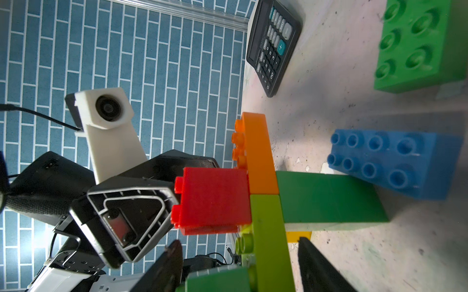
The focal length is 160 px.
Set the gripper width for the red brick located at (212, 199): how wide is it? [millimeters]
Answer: 39
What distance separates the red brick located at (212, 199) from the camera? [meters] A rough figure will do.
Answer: 0.09
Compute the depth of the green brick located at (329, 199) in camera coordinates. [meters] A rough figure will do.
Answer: 0.11
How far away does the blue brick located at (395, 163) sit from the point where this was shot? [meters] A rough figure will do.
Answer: 0.09
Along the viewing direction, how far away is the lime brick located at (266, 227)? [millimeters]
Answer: 91
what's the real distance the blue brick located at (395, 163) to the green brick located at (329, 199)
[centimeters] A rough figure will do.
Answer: 4
